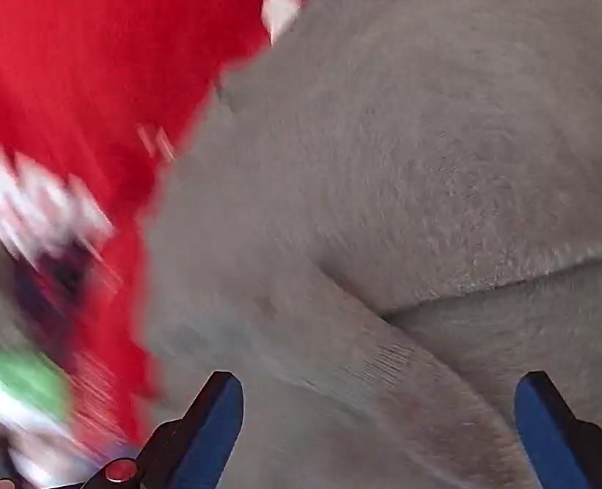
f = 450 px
> Say how far pixel (29, 163) is from pixel (105, 59). In cm, please. Number only.
29.1
> So how far away from us is pixel (127, 229) in this picture? In cm, please. Number only.
58.2
> What is the depth value of pixel (29, 163)? In cm, please. Number only.
55.3
> Give the range difference of pixel (133, 420) relative to pixel (105, 59). In cm, please. Number only.
14.3
> Give me the depth of pixel (523, 399). In cm, please. Number only.
9.7
